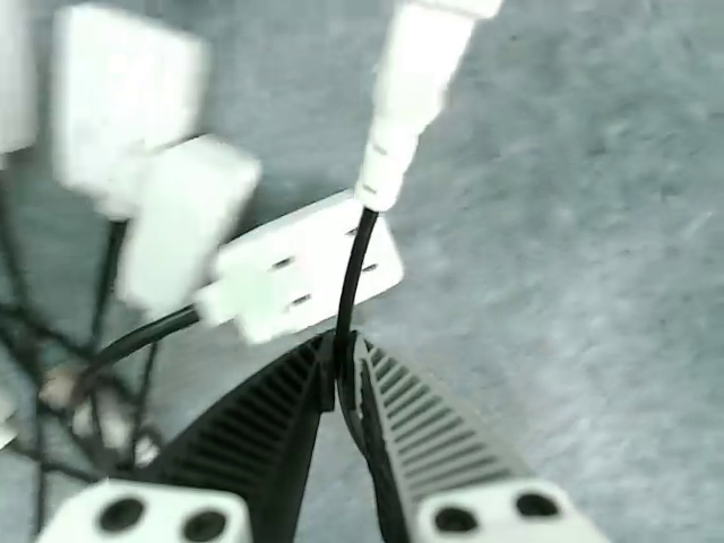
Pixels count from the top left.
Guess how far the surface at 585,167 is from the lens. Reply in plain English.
From the viewpoint of this photo, the surface at 585,167 is 0.152m away.
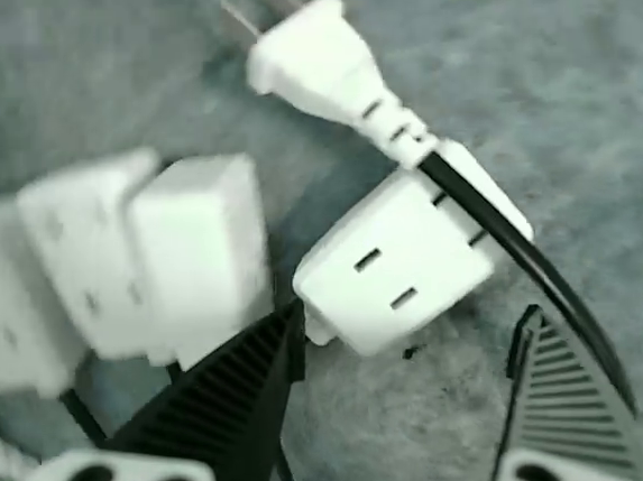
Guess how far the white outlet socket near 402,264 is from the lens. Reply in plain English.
From the viewpoint of this photo, the white outlet socket near 402,264 is 0.111m away.
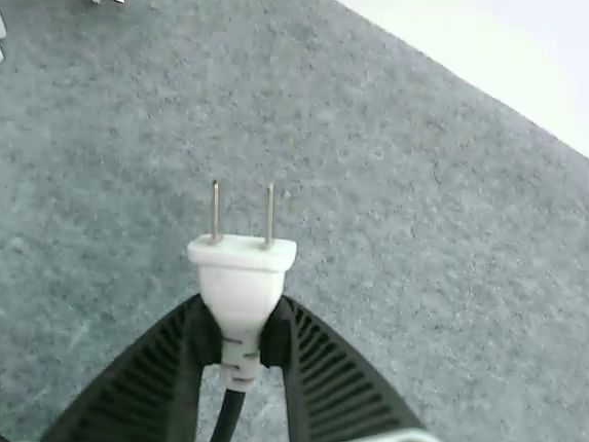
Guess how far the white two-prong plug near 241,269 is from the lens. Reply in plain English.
From the viewpoint of this photo, the white two-prong plug near 241,269 is 0.117m away.
